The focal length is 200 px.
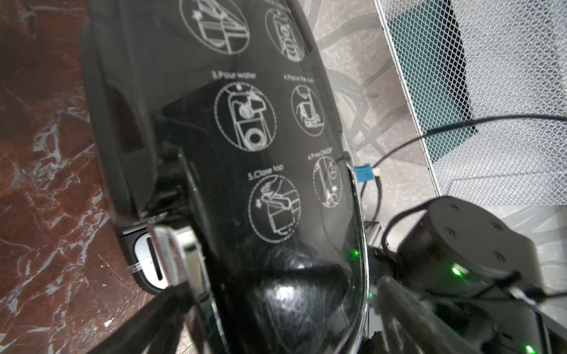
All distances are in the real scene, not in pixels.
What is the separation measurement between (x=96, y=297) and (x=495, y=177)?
2.008 ft

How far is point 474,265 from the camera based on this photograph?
5.41 inches

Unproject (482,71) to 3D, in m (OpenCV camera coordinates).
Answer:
(0.317, -0.154, 0.313)

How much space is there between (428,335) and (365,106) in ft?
1.594

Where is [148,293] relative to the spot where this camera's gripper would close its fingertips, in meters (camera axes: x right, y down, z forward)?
(-0.157, 0.079, 0.138)

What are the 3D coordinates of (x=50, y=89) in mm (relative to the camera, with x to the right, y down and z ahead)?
(-242, -85, 207)

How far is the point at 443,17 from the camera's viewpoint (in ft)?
0.960

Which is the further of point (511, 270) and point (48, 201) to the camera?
point (48, 201)

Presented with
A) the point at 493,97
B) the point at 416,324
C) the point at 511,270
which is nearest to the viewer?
the point at 416,324

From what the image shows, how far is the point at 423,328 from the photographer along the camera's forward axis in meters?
0.065

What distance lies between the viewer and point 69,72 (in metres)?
0.218

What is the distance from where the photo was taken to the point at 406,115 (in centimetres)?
43.4

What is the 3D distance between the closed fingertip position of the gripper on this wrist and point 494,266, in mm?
152

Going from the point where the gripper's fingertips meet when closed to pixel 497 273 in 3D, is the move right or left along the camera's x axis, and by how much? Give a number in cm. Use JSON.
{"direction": "right", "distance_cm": 14.7}

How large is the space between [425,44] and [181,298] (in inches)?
16.00

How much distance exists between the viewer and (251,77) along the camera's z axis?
0.098 meters

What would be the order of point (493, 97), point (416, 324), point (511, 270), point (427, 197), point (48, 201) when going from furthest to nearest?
point (427, 197) > point (493, 97) > point (48, 201) > point (511, 270) > point (416, 324)

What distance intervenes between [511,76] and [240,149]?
0.443m

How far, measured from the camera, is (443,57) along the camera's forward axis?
0.993ft

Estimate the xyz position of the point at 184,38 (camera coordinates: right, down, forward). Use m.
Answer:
(-0.041, -0.053, 0.082)

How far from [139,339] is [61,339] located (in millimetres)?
225

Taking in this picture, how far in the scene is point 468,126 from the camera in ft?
1.105

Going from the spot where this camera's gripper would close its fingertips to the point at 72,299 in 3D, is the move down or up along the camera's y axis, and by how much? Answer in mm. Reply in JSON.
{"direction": "down", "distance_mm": 64}

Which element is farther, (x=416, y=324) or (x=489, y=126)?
(x=489, y=126)

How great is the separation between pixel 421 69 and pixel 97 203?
0.460 metres

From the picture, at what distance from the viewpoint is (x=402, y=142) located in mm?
462

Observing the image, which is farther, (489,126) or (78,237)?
(489,126)
